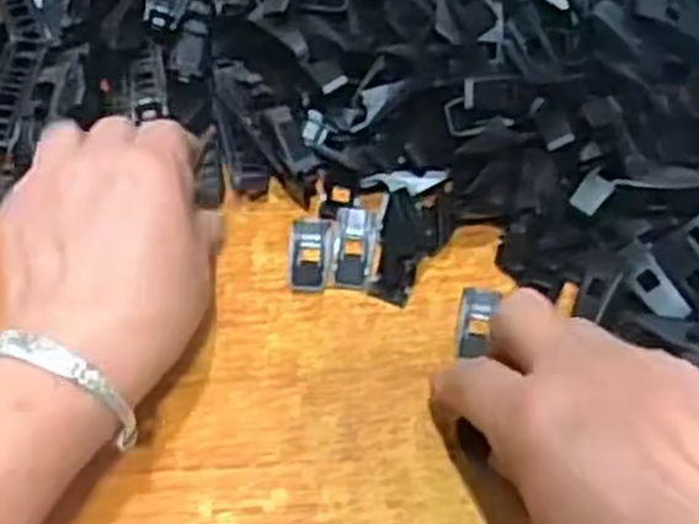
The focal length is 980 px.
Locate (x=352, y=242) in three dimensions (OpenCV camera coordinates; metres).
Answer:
(0.001, -0.009, 0.451)

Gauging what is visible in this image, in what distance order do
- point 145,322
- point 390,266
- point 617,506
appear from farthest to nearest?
1. point 390,266
2. point 145,322
3. point 617,506

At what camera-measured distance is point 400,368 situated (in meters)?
0.414

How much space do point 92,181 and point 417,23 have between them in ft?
0.600

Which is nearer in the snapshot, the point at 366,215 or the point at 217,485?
the point at 217,485

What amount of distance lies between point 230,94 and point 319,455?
0.589ft

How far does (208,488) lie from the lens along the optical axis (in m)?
0.374

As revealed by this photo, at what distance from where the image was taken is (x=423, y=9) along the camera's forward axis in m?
0.463

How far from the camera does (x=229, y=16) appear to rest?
1.650 ft

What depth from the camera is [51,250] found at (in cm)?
34.9

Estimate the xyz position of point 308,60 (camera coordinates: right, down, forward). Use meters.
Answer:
(-0.020, -0.097, 0.469)

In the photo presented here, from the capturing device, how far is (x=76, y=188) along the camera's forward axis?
1.179 ft

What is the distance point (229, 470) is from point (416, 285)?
0.120m

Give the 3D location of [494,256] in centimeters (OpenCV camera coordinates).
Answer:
(6.7, -0.3, 45.1)

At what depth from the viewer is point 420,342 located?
42.2 centimetres

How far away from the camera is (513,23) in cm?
46.6

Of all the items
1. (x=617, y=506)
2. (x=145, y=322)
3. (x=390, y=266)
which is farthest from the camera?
(x=390, y=266)

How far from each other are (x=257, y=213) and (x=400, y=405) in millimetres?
121

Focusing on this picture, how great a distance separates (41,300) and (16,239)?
1.28 inches

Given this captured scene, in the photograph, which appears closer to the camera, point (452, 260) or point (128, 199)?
point (128, 199)

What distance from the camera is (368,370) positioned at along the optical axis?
1.352ft

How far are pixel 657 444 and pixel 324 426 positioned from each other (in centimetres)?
14.4

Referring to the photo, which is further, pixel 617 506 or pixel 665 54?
pixel 665 54
